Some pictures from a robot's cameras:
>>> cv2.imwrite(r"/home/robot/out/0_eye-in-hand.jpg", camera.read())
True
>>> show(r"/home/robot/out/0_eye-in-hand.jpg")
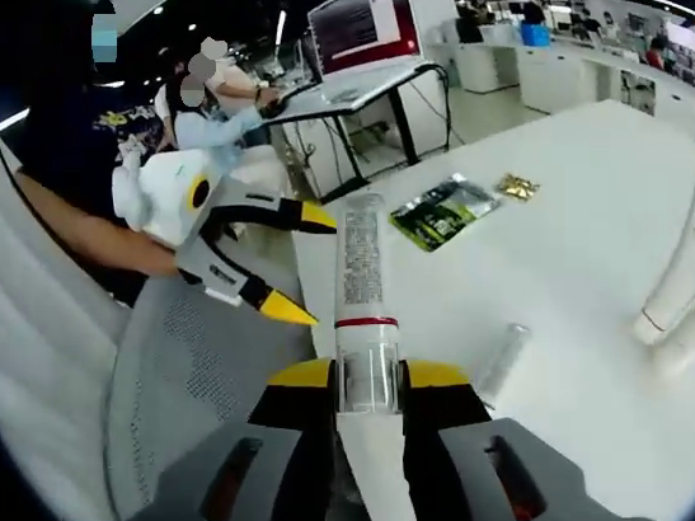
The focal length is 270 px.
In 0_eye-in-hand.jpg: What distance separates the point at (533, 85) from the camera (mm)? 1807 mm.
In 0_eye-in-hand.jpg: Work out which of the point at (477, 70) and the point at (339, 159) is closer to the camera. The point at (339, 159) is in front.
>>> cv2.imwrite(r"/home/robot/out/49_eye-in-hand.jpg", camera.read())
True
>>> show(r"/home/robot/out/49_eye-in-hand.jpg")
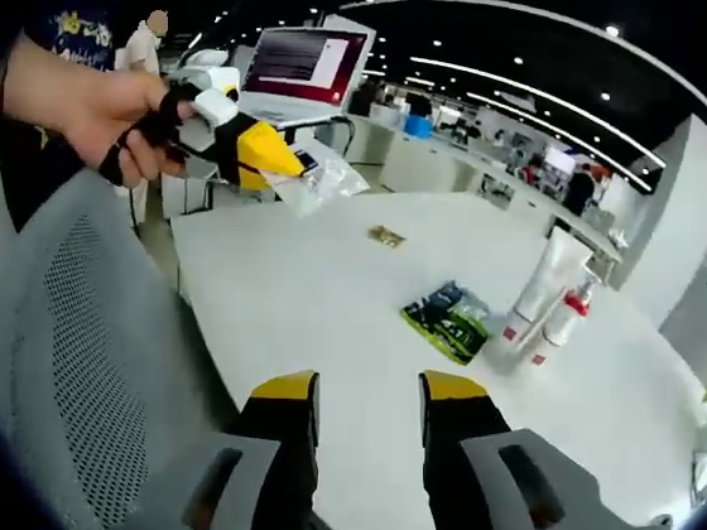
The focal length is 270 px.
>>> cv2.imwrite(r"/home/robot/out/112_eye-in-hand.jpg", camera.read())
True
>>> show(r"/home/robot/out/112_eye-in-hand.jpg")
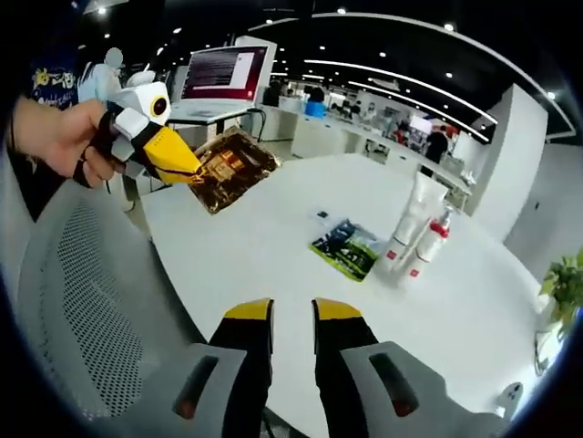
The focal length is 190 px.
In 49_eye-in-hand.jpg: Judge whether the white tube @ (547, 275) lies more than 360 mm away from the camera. No
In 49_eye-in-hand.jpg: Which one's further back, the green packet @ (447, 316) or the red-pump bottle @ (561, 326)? The green packet lies farther out.
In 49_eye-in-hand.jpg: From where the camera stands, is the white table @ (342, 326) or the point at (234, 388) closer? The point at (234, 388) is nearer.
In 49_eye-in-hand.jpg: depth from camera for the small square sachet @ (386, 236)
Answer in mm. I'd say 521 mm.
